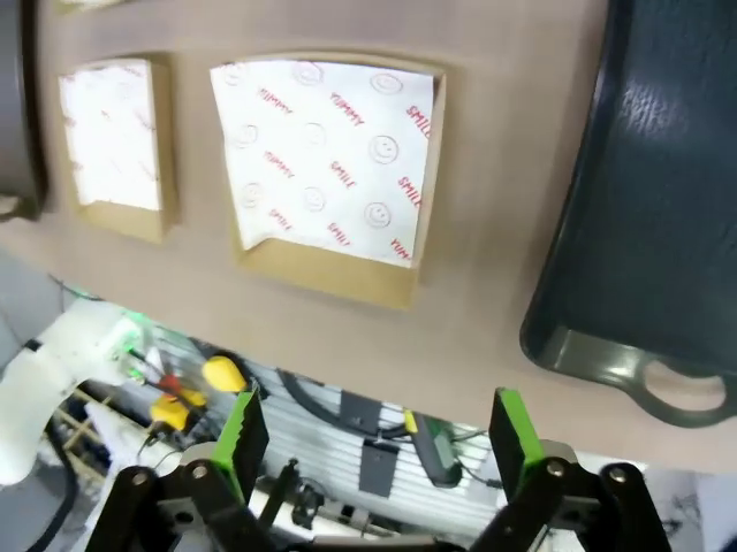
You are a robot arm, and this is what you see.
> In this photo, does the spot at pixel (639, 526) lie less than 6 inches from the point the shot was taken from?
Yes
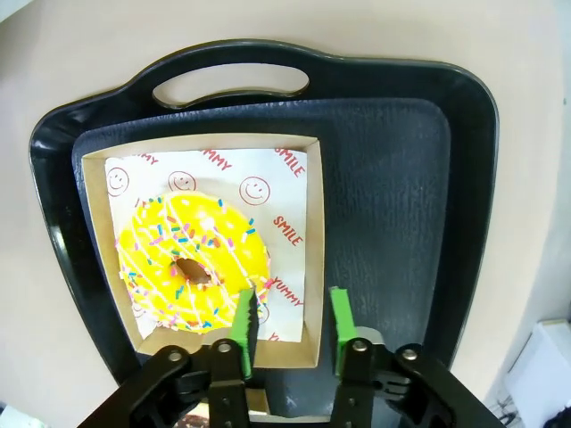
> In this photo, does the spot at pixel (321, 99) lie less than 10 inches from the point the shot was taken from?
Yes
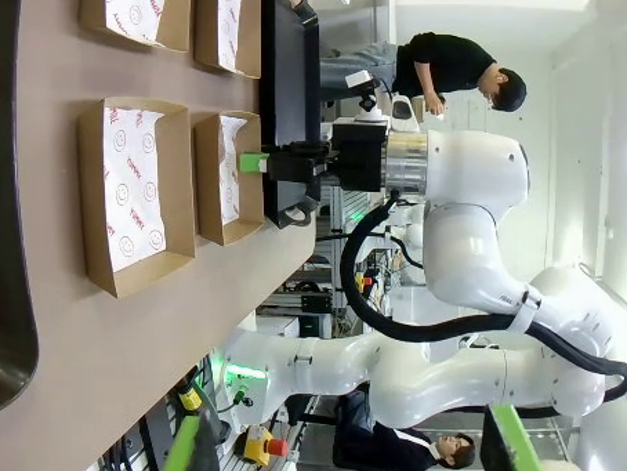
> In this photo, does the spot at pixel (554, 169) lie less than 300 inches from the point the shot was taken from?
Yes
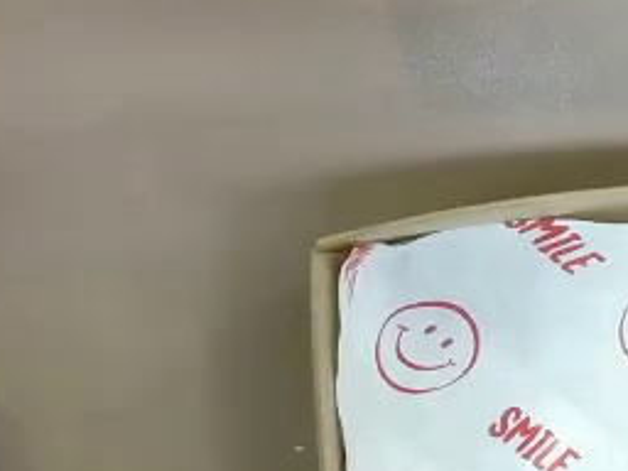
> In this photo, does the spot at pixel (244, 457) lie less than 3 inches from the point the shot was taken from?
No
